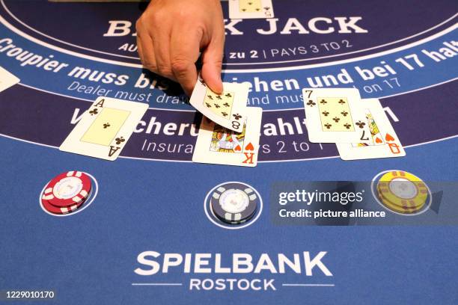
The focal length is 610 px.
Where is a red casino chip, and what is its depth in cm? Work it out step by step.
Location: (67, 189)
Edges: (42, 199), (90, 181)
Apparent size = √((90 − 42)² + (199 − 181)²) = 51 px
Real size ≈ 4.1 cm
Depth = focal length × real size / apparent size = 610 × 4.1 / 51 = 49.0 cm
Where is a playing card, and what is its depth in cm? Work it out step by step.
Location: (105, 128)
Edges: (64, 151), (147, 104)
Apparent size = √((147 − 64)² + (151 − 104)²) = 95 px
Real size ≈ 8.5 cm
Depth = focal length × real size / apparent size = 610 × 8.5 / 95 = 54.6 cm
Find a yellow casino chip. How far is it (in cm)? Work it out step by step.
Location: (403, 189)
Edges: (379, 181), (426, 197)
Apparent size = √((426 − 379)² + (197 − 181)²) = 50 px
Real size ≈ 4.1 cm
Depth = focal length × real size / apparent size = 610 × 4.1 / 50 = 50.0 cm
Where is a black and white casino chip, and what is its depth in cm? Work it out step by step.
Location: (234, 202)
Edges: (210, 202), (257, 204)
Apparent size = √((257 − 210)² + (204 − 202)²) = 47 px
Real size ≈ 3.7 cm
Depth = focal length × real size / apparent size = 610 × 3.7 / 47 = 48.0 cm
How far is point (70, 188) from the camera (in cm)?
49.1
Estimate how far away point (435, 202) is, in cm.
48.3
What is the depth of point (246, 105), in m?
0.560
